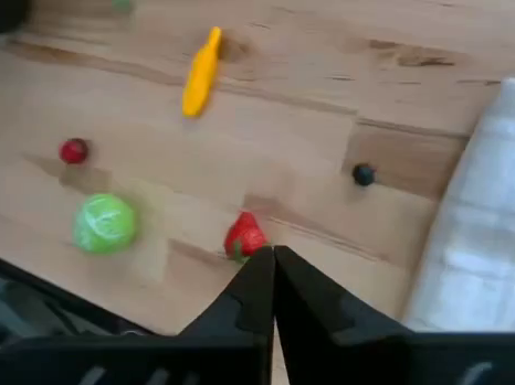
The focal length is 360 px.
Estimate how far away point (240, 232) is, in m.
0.251
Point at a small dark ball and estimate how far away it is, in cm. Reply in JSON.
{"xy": [365, 173], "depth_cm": 23.1}
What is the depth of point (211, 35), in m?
0.252
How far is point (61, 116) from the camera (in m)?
0.324
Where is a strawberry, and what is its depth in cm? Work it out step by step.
Position in the image: (245, 234)
Opposite edges: (224, 245), (260, 226)
Size in the image = sqrt((260 - 224)^2 + (245 - 226)^2) = 41 px
Real size ≈ 2.8 cm
Depth = focal length * real size / size in the image = 360 * 2.8 / 41 = 24.6 cm
